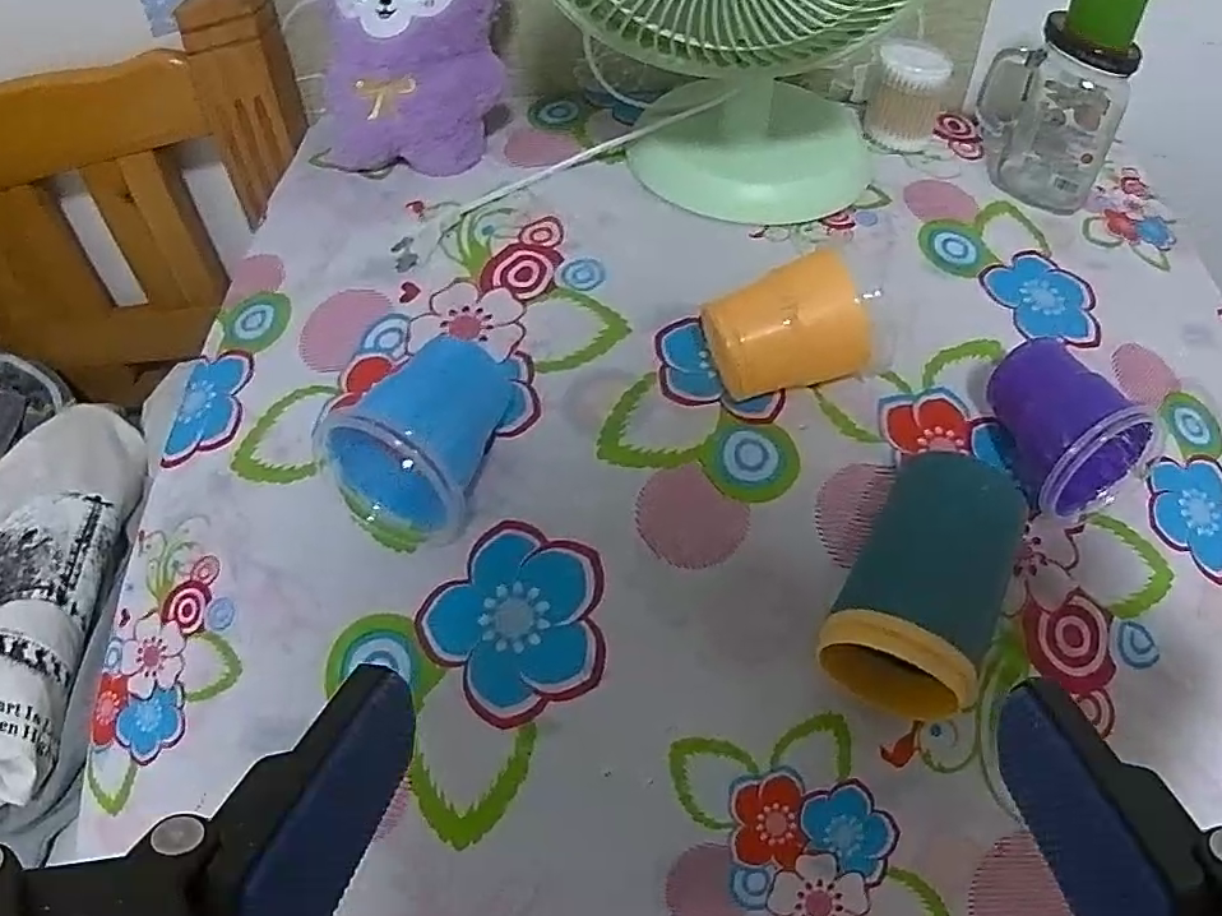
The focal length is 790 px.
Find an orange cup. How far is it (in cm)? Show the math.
Position in the image: (804, 323)
Edge pixels: (777, 268), (819, 383)
Apparent span = √((819 − 777)² + (383 − 268)²) = 122 px
Physical span ≈ 6.1 cm
Distance = focal length × physical span ÷ apparent span = 790 × 6.1 ÷ 122 = 39.5 cm
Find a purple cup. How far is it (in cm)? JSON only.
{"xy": [1079, 438], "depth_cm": 33.2}
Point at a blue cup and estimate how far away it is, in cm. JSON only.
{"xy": [407, 449], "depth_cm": 30.2}
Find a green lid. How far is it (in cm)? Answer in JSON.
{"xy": [1109, 7], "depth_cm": 40.3}
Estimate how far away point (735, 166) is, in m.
0.50
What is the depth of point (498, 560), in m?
0.35
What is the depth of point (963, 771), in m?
0.31
